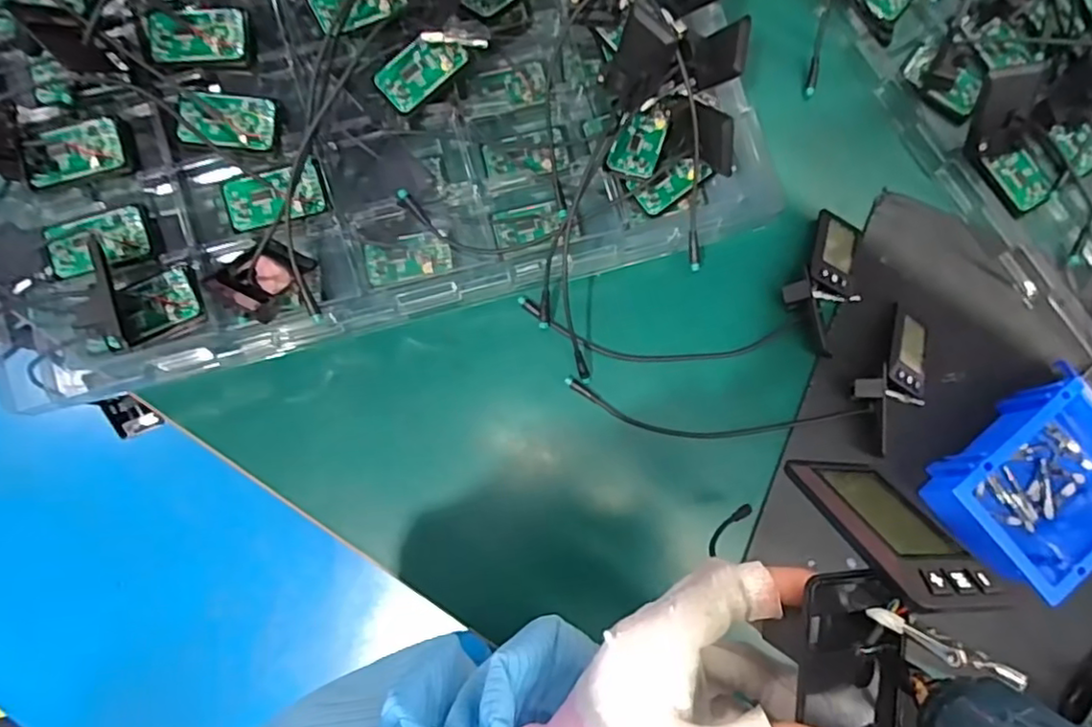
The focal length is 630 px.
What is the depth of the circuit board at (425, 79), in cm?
51.9
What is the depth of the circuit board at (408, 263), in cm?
55.9
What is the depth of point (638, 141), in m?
0.54
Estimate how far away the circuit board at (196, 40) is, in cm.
50.2
